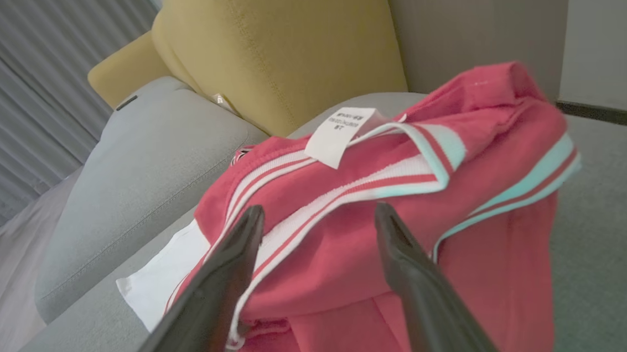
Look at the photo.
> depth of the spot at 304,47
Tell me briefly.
Roughly 47.0 centimeters from the viewpoint.
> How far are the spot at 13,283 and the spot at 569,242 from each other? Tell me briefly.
approx 238.4 centimeters
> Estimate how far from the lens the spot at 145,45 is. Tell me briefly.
Maybe 225.0 centimeters.
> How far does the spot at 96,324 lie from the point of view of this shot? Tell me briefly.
Close to 25.5 centimeters.
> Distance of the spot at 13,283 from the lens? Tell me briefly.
Close to 147.2 centimeters.
